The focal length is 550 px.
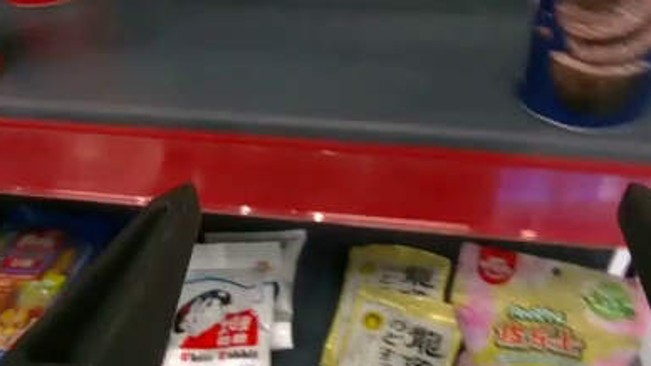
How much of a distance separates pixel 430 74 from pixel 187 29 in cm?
16.5

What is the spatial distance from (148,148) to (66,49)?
0.394 feet

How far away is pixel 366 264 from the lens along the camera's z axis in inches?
28.80

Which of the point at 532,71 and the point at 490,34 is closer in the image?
the point at 532,71

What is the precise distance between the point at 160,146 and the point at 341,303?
0.454 m

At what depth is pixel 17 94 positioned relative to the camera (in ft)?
1.015

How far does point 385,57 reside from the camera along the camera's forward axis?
0.324 metres

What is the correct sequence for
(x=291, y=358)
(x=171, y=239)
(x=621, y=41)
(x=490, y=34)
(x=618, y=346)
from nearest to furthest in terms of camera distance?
(x=171, y=239) → (x=621, y=41) → (x=490, y=34) → (x=618, y=346) → (x=291, y=358)

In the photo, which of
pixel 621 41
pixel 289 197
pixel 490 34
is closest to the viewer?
pixel 621 41

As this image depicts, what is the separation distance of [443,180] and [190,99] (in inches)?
5.43

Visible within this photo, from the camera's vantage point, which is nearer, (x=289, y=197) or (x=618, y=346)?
(x=289, y=197)

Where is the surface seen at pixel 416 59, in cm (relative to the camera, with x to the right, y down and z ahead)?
(5.3, -7.0, 32.0)

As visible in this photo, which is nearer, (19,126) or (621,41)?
(621,41)

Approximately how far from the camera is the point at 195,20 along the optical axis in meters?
0.379

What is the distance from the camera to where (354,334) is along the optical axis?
642 mm

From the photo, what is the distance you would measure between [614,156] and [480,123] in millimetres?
62

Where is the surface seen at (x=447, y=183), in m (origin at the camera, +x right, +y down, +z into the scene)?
(0.057, 0.001, 0.256)

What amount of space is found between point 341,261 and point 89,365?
0.689 meters

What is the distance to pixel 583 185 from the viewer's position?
244 millimetres

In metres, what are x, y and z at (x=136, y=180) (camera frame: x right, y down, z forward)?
(-0.095, -0.001, 0.288)

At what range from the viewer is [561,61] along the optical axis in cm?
24.0

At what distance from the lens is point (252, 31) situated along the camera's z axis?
1.190 feet

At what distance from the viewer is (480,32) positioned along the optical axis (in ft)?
1.124
